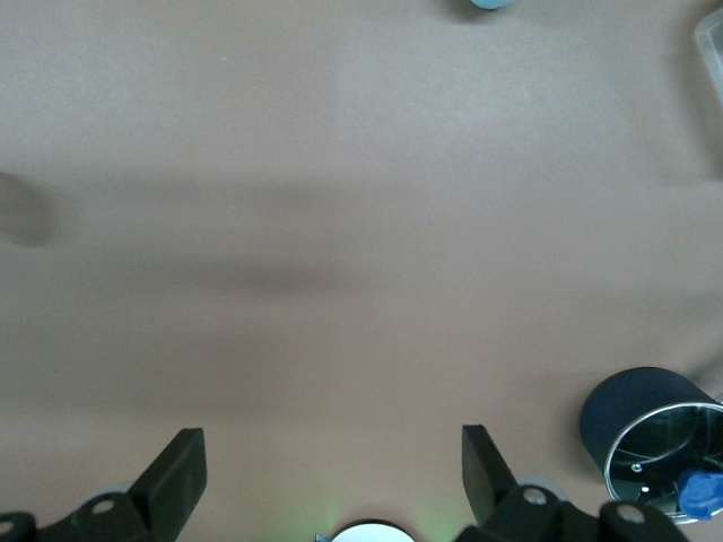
straight-line distance the point at (477, 250) to the dark round tin at pixel (650, 446):
342 millimeters
straight-line distance the point at (105, 115) to the point at (305, 280):
292 millimeters
straight-line distance the point at (621, 417) to the point at (501, 364):
145 millimeters
straight-line distance the point at (623, 94) to the point at (282, 176):
378 millimeters
nearer to lens (the point at (105, 115) / the point at (501, 364)):
the point at (105, 115)
the dark round tin at pixel (650, 446) range from camera:
553 millimeters
